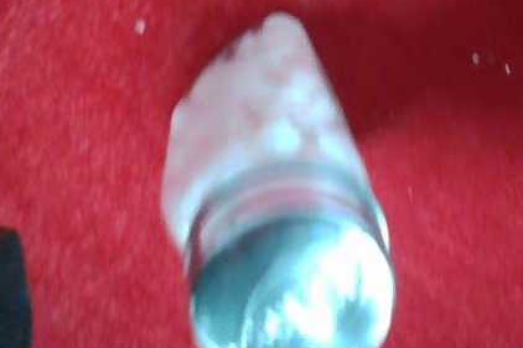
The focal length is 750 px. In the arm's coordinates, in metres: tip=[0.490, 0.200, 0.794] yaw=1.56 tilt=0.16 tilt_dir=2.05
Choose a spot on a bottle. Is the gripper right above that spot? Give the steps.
Bottle: pixel (276, 197)
Where the gripper would land: (335, 272)
Error right in the image ≈ -0.009 m
Error up in the image ≈ 0.015 m
Image right, in the arm's axes = (cos(yaw), sin(yaw)) = (cos(1.56), sin(1.56)) = (0.011, 1.000)
Image up, in the arm's axes = (-sin(yaw), cos(yaw)) = (-1.000, 0.011)
Move = error right * image right + error up * image up = -0.009 * (0.011, 1.000) + 0.015 * (-1.000, 0.011) = (-0.015, -0.009) m
Target = tip + move = (0.490, 0.200) + (-0.015, -0.009) = (0.475, 0.191) m
Length of the move = sqrt((-0.015)^2 + (-0.009)^2) = 0.017 m
Lined up (within 0.02 m)? 0.017 < 0.02, so yes
